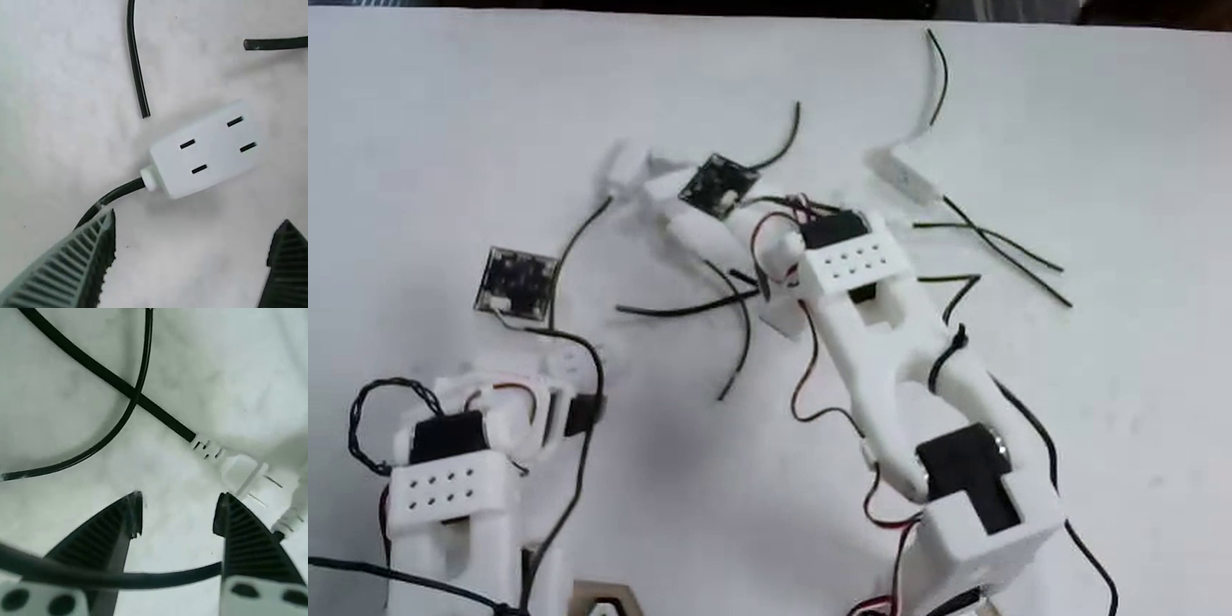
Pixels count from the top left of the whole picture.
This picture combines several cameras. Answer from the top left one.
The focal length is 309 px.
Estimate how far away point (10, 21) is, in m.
0.17
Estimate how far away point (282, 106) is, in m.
0.14
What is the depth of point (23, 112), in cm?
16.4
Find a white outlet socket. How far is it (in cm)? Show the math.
Position in the image: (205, 158)
Endpoints: (144, 182), (260, 127)
Size in pixels = sqrt((260 - 144)^2 + (182 - 127)^2) = 128 px
Actual size: about 5.4 cm
Depth = focal length * actual size / size in pixels = 309 * 5.4 / 128 = 13.0 cm
